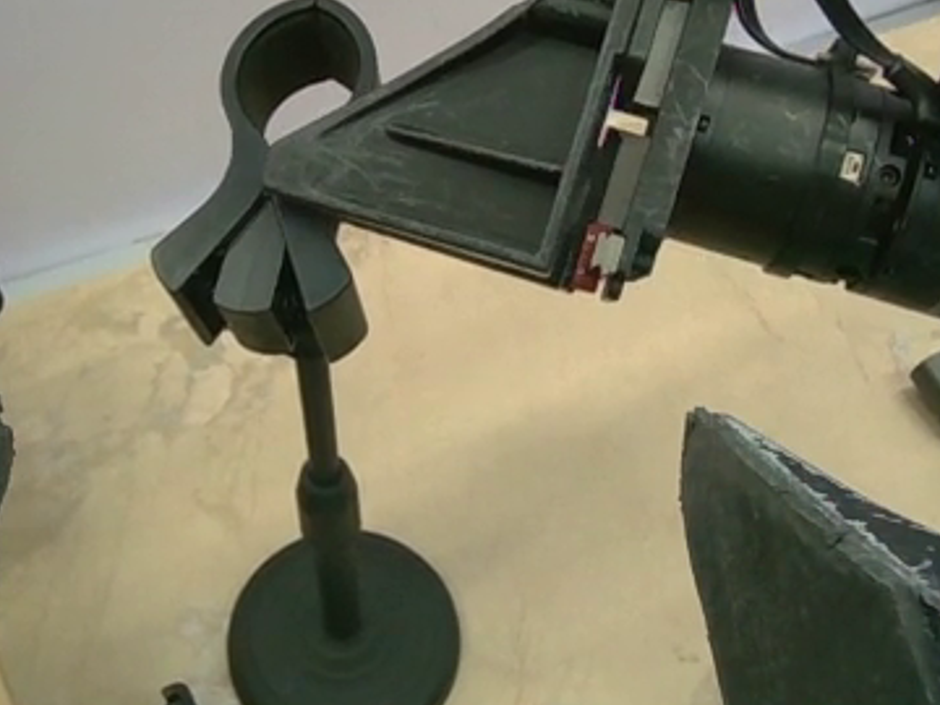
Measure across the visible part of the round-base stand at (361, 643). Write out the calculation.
Actual size ≈ 10.8 cm
Opposite edges: (229, 667), (458, 627)
Apparent size = sqrt((458 - 229)^2 + (667 - 627)^2) = 232 px
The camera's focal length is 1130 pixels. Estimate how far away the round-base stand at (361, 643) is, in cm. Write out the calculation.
Distance = focal length * actual size / apparent size = 1130 * 10.8 / 232 = 52.6 cm
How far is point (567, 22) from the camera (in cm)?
26.4
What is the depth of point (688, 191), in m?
0.283
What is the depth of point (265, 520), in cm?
58.2
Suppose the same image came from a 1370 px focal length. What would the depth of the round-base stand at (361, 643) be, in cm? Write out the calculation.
Distance = focal length * actual size / apparent size = 1370 * 10.8 / 232 = 63.8 cm
